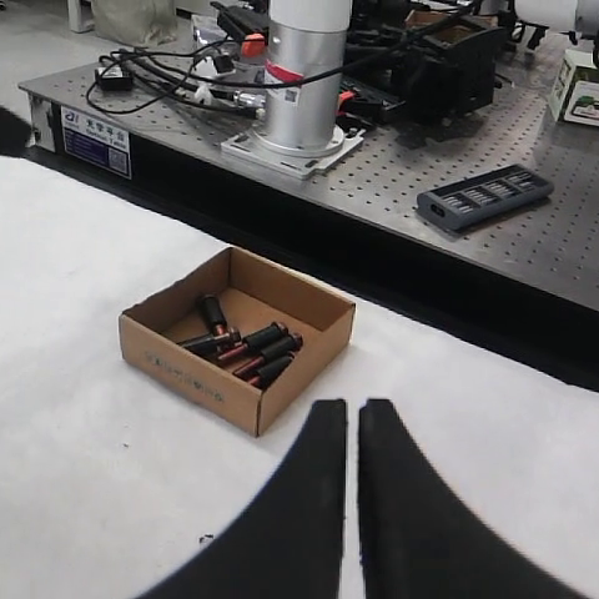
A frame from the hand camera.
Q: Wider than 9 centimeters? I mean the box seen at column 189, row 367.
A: yes
